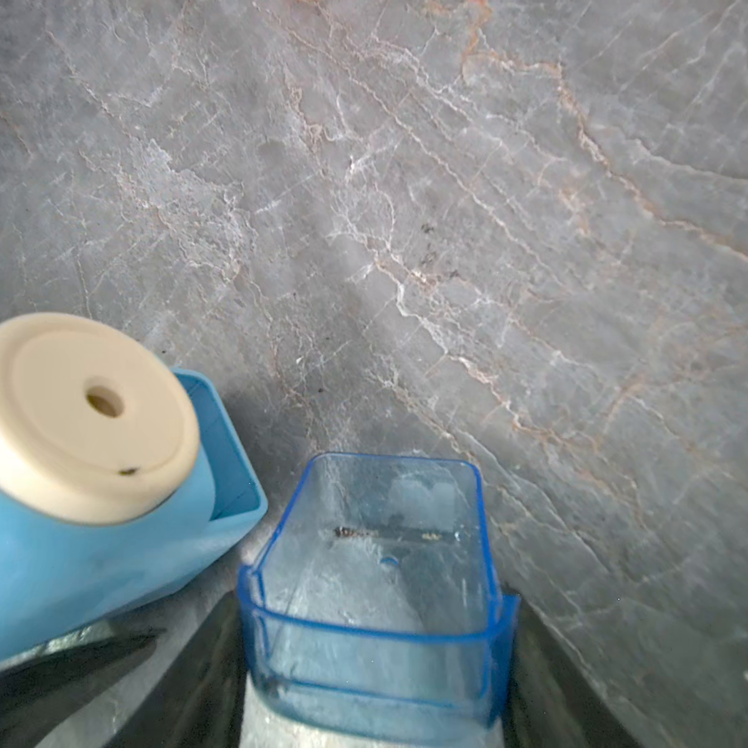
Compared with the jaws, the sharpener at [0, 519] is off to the left.
